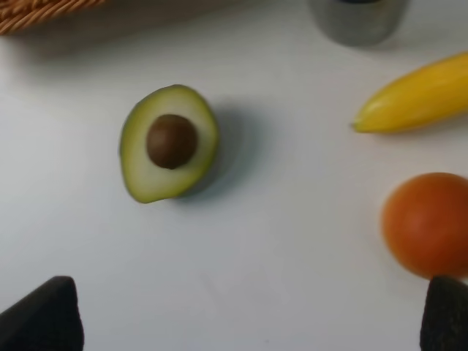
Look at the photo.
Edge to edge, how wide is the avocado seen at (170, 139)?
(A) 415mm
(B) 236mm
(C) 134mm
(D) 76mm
D
